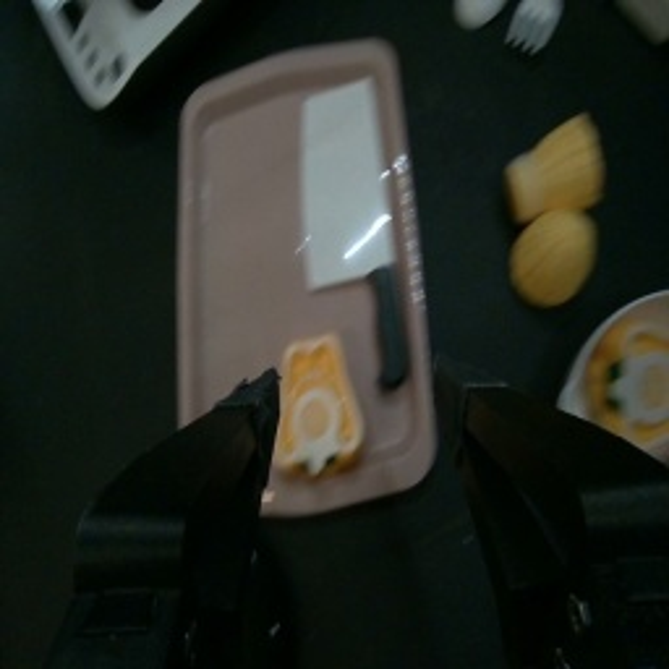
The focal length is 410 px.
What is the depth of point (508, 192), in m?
0.254
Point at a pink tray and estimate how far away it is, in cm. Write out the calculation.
Location: (236, 236)
Endpoints: (177, 292), (422, 270)
Span in pixels = √((422 - 177)² + (292 - 270)²) = 246 px
True span ≈ 16.1 cm
Depth = focal length × true span / span in pixels = 410 × 16.1 / 246 = 26.8 cm
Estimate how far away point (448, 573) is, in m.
0.213
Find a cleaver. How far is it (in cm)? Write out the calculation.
Location: (348, 199)
Endpoints: (307, 240), (391, 232)
Span in pixels = √((391 - 307)² + (240 - 232)²) = 84 px
True span ≈ 5.5 cm
Depth = focal length × true span / span in pixels = 410 × 5.5 / 84 = 26.8 cm
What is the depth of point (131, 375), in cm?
27.4
